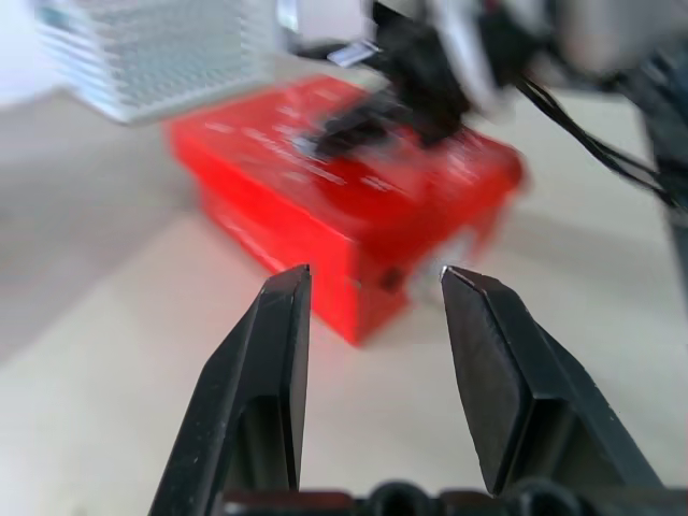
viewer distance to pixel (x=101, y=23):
0.396 m.
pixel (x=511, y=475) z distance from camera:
0.067 m.
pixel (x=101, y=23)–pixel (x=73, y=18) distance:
0.045 m.
